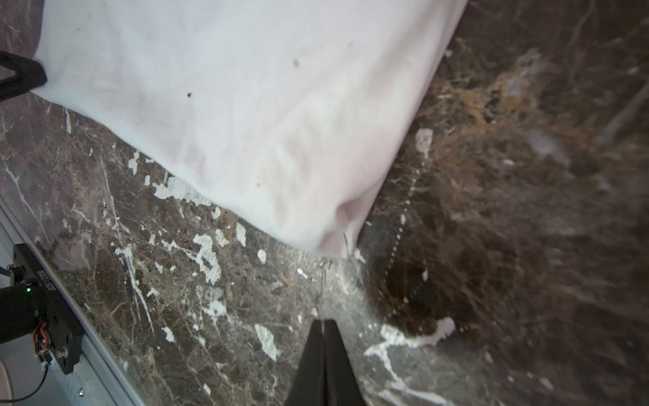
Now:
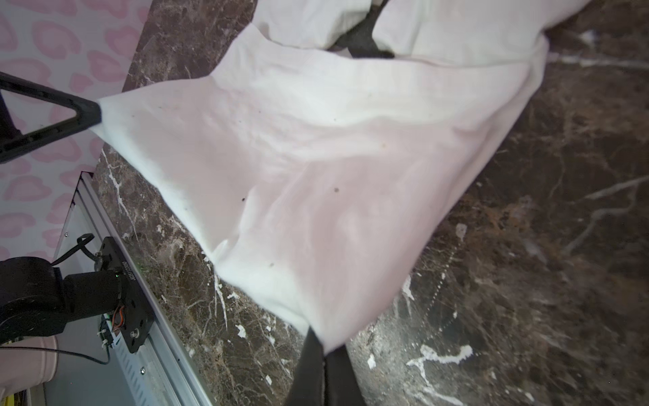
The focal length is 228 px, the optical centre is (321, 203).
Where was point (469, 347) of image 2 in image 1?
[449, 321]
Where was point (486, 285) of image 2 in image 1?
[470, 221]
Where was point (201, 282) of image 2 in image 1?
[118, 281]
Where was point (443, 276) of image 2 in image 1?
[403, 219]
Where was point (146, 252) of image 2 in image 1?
[59, 255]
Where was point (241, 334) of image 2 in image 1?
[169, 338]
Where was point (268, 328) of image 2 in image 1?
[195, 327]
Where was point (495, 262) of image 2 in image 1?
[482, 181]
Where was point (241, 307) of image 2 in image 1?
[163, 305]
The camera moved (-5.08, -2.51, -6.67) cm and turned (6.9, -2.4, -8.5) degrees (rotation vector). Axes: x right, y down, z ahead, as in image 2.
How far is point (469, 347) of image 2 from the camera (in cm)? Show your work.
Match in image 1: (449, 321)
Lens distortion: small, but non-square pixels can throw off triangulation
Depth by eye ≈ 15.9 cm
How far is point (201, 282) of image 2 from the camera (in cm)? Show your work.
Match in image 1: (118, 281)
Lens distortion: small
With the camera's turn undone = (118, 281) rotated by (-6.9, 2.4, 8.5) degrees = (116, 278)
Shift in x = 116 − 201 = -85 px
Pixels from centre = 116 − 321 = -205 px
Depth = (focal length × move right − pixels from centre × move ahead) ÷ shift = (228 × (-5.08) − (-205) × (-6.67)) ÷ (-85) = (-1158.24 − 1367.35) ÷ (-85) = -2525.59 ÷ (-85) = 29.7 cm
